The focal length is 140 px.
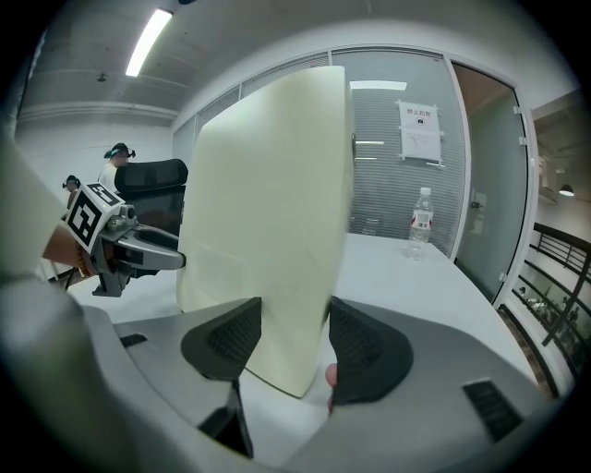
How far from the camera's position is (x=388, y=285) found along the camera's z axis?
0.892 ft

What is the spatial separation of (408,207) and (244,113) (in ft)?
3.775

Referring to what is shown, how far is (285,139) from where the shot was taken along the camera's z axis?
95 millimetres

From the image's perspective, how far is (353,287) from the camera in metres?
0.274

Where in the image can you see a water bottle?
[420, 222]

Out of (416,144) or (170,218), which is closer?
(170,218)

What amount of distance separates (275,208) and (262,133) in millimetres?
70

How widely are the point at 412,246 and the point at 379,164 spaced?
0.786 meters

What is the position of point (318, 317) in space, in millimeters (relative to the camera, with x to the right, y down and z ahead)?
(13, 53, 83)

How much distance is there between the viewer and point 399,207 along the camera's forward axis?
35.22 inches

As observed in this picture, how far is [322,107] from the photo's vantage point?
8.3cm

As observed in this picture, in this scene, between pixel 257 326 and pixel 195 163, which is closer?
pixel 257 326

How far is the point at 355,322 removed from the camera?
0.062 m

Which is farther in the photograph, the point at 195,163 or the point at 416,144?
the point at 416,144

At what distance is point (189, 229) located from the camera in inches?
5.56

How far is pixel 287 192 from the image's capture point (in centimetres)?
9.4

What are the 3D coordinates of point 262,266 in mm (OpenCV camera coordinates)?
(-25, 23, 100)
